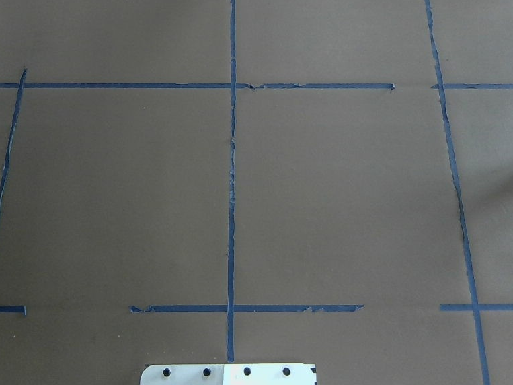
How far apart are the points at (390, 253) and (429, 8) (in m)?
0.52
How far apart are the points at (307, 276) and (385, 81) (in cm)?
40.1
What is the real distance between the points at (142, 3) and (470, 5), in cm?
68.5
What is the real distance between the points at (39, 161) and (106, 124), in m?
0.14
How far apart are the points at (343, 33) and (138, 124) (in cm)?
44.5
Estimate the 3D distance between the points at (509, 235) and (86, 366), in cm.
73.0
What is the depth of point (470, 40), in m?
0.94
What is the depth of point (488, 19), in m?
0.96
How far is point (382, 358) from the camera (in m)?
0.73
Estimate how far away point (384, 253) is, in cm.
79.0
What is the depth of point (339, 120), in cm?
87.3
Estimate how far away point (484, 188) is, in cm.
82.7
